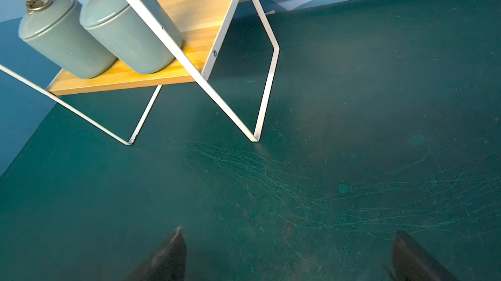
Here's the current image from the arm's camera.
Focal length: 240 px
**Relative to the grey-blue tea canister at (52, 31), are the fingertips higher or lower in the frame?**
Lower.

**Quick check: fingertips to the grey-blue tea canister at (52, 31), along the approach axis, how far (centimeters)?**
23.6 centimeters.

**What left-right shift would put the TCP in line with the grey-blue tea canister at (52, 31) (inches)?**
Left: 11.2 inches.

